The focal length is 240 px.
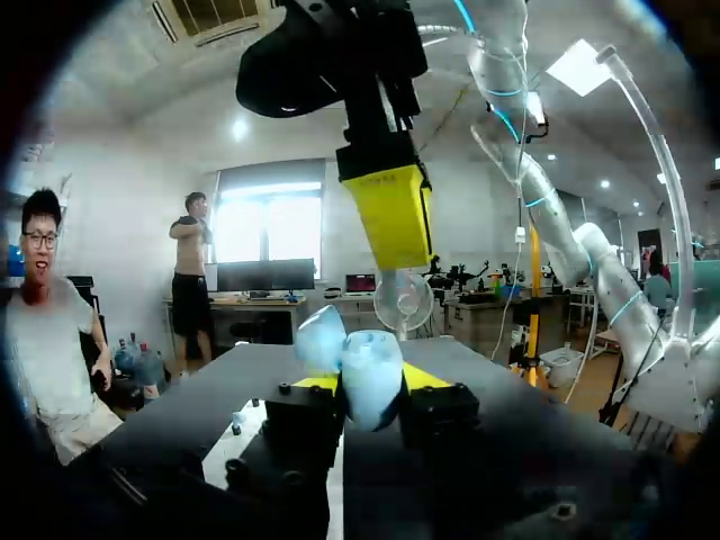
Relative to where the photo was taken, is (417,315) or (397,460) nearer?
(397,460)

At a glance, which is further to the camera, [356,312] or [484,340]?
[356,312]

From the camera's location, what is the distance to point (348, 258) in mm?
2737

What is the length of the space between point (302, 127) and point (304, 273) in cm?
157.9

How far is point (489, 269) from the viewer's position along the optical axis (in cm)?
273.5

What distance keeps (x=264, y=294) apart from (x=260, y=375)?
2.146 m

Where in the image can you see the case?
(351, 352)

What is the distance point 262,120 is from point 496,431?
2.714m

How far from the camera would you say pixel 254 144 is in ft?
7.285

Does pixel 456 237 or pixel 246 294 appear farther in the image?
pixel 456 237

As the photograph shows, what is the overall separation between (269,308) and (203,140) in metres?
2.099

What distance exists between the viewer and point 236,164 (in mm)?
2558

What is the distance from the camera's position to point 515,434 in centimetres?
20.4

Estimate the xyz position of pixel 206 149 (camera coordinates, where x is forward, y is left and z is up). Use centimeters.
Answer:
(203.5, 197.2, 151.6)

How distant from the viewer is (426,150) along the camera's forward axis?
2.633 metres

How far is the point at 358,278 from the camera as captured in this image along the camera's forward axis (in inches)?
99.73

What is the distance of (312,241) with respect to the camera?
2.810m

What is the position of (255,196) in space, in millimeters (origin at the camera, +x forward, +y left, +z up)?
(2760, 1521, 1047)
